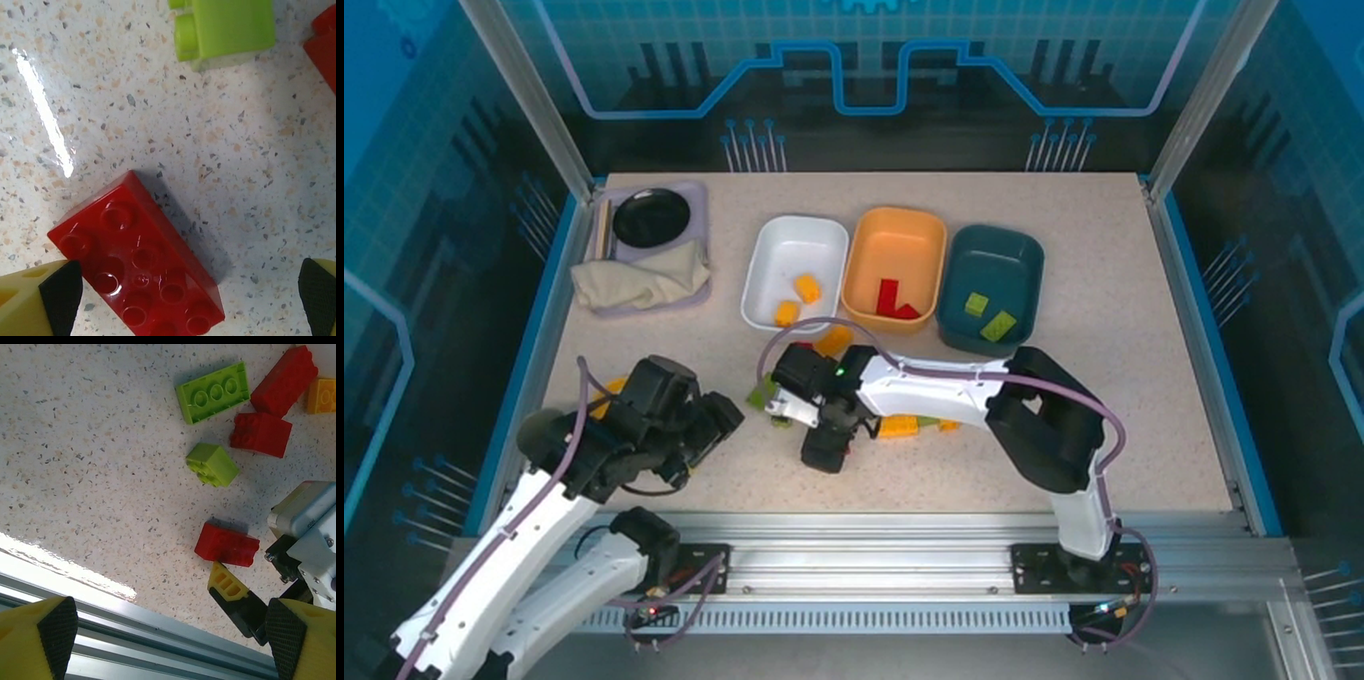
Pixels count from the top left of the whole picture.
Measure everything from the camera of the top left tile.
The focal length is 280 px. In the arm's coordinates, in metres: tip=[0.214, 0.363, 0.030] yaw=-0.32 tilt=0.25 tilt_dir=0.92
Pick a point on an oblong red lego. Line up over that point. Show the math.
Oblong red lego: pixel (140, 262)
Spot straight below the gripper: (189, 268)
Gap right in the picture ≈ -0.016 m
Gap up in the picture ≈ 0.004 m
Picture right, in the arm's axes = (cos(yaw), sin(yaw)) = (cos(-0.32), sin(-0.32)) = (0.949, -0.315)
Picture up, in the arm's axes = (-sin(yaw), cos(yaw)) = (0.315, 0.949)
Move = gap right × picture right + gap up × picture up = -0.016 × (0.949, -0.315) + 0.004 × (0.315, 0.949) = (-0.014, 0.009) m
Goal = tip + move = (0.214, 0.363) + (-0.014, 0.009) = (0.200, 0.372) m
Distance to move = √((-0.014)² + 0.009²) = 0.017 m
Lined up before moving (within 0.02 m)? 0.017 < 0.02, so yes
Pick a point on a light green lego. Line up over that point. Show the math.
Light green lego: pixel (224, 28)
Spot straight below the gripper: (189, 268)
Gap right in the picture ≈ 0.008 m
Gap up in the picture ≈ 0.073 m
Picture right, in the arm's axes = (cos(yaw), sin(yaw)) = (cos(-0.32), sin(-0.32)) = (0.949, -0.315)
Picture up, in the arm's axes = (-sin(yaw), cos(yaw)) = (0.315, 0.949)
Move = gap right × picture right + gap up × picture up = 0.008 × (0.949, -0.315) + 0.073 × (0.315, 0.949) = (0.031, 0.067) m
Goal = tip + move = (0.214, 0.363) + (0.031, 0.067) = (0.245, 0.430) m
Distance to move = √(0.031² + 0.067²) = 0.074 m
Lined up before moving (within 0.02 m)? 0.074 ≥ 0.02, so no
